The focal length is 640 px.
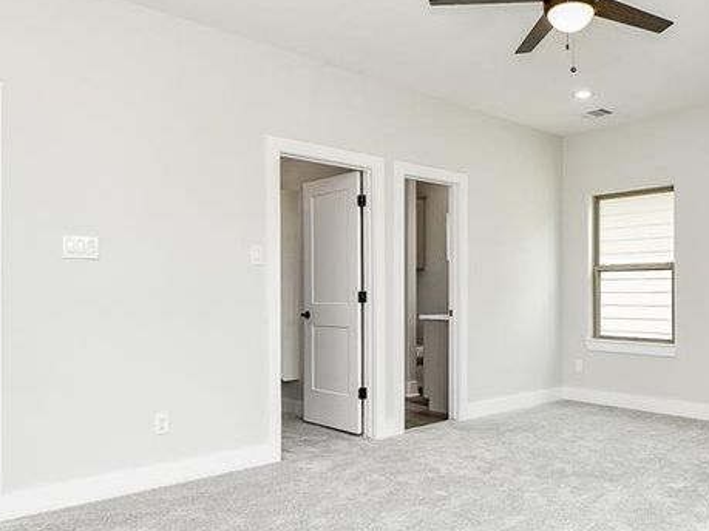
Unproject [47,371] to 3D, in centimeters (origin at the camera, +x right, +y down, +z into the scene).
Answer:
(-154, 55, 352)

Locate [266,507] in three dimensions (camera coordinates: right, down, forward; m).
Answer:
(-0.43, 1.25, 3.35)

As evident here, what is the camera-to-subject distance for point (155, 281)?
3.87 metres

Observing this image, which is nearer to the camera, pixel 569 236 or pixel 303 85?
pixel 303 85

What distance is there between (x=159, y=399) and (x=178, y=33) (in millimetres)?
2151

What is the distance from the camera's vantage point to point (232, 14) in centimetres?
391

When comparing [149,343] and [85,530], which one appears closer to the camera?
[85,530]

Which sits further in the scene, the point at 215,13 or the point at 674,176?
the point at 674,176

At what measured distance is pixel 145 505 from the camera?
3470 millimetres

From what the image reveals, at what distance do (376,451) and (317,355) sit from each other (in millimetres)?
1213

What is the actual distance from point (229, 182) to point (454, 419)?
2.77m

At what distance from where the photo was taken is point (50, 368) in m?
3.53

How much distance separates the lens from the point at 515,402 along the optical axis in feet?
19.1

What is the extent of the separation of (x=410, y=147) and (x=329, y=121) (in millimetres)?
790

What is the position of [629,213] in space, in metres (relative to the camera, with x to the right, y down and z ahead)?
(2.71, -0.51, 5.93)

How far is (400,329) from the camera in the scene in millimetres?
4980

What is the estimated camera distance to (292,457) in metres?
4.34

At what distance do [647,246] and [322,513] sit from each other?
163 inches

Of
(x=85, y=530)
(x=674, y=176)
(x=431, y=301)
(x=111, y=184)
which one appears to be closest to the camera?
(x=85, y=530)

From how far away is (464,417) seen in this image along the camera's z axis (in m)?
5.40

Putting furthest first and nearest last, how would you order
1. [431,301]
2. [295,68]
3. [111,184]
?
1. [431,301]
2. [295,68]
3. [111,184]

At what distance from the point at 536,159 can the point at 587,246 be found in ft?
3.32

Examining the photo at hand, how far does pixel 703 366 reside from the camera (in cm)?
516
